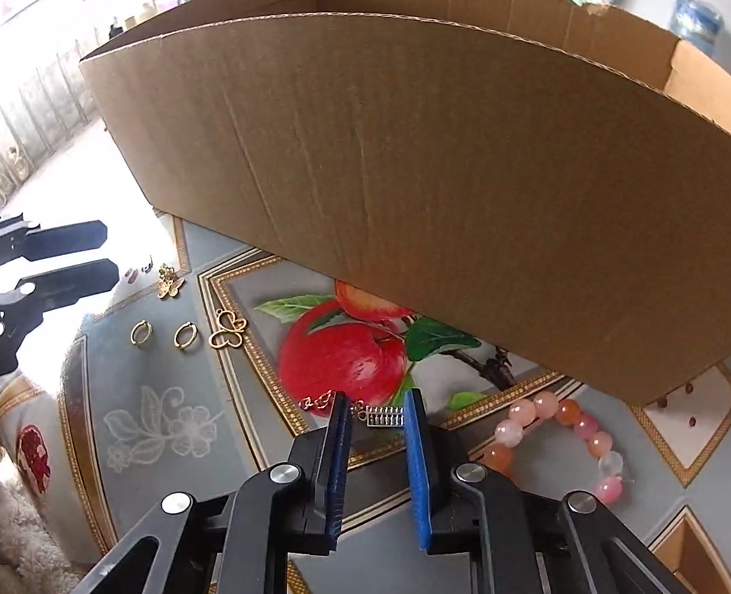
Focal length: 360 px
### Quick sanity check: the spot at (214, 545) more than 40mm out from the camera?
yes

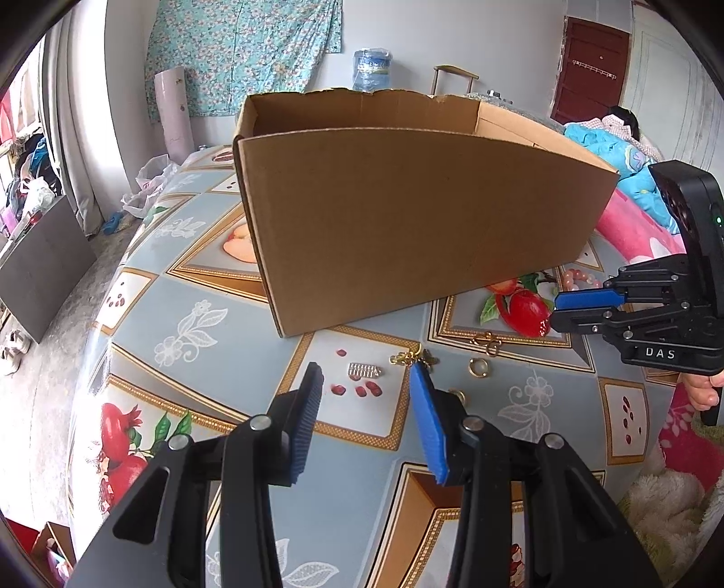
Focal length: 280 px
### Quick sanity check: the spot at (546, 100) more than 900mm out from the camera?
yes

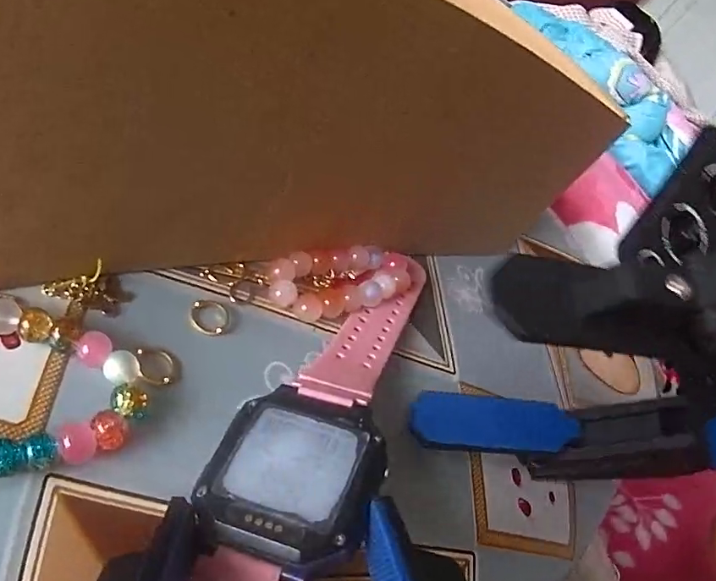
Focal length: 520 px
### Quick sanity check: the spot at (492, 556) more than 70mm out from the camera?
yes

